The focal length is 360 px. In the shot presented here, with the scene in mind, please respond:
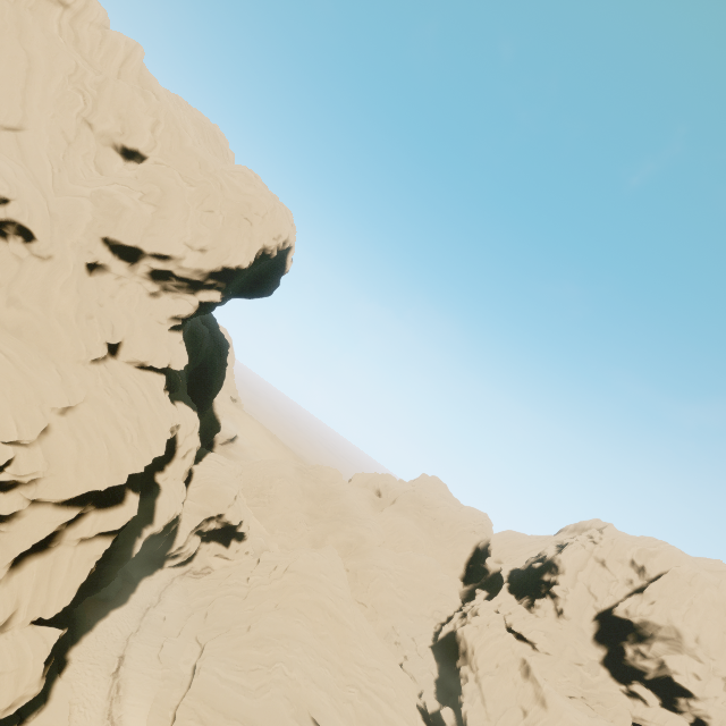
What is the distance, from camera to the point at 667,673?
1767 inches

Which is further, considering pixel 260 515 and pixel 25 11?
pixel 260 515

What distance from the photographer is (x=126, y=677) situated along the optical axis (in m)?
30.6

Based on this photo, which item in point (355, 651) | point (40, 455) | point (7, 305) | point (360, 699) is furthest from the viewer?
point (355, 651)

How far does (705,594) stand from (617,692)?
18.1 meters

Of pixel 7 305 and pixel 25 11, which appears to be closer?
pixel 7 305

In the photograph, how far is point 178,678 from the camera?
105 feet

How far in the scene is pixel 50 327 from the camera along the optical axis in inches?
988

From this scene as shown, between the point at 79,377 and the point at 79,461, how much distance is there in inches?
234

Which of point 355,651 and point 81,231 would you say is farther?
point 355,651

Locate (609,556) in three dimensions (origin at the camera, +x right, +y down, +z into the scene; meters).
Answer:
(33.58, 26.32, 49.41)

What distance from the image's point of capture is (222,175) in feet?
119

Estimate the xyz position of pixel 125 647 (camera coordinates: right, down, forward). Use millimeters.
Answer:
(-21687, 25931, 33125)

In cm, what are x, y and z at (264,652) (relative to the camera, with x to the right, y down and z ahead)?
(-921, 2720, 3406)

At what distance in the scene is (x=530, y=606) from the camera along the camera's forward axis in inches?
2109

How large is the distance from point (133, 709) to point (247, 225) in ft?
136

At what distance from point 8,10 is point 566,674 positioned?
87969 millimetres

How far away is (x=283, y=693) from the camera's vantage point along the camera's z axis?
3116 cm

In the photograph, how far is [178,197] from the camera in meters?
30.4

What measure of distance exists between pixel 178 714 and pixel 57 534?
17.7 metres

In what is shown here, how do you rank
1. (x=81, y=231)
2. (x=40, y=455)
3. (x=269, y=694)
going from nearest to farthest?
(x=40, y=455) < (x=81, y=231) < (x=269, y=694)

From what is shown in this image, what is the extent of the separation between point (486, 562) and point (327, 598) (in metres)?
45.7

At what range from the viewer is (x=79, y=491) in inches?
901
